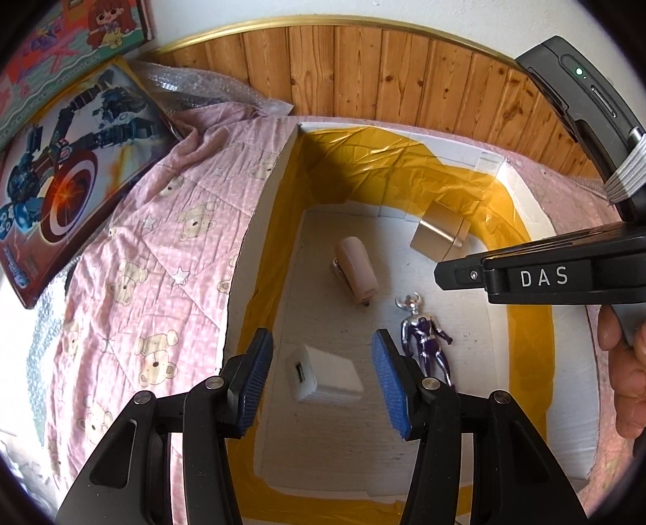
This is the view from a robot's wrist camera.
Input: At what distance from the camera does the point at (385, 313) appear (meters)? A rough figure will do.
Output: 0.23 m.
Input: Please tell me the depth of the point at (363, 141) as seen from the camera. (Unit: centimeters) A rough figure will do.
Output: 22 cm.
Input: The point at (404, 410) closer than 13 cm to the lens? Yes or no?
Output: Yes.
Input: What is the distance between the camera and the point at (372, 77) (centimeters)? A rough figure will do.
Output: 40 cm.
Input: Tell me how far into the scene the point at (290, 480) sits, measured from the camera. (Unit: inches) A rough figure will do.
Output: 6 in.
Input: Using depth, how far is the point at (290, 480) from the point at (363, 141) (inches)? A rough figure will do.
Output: 12 in.
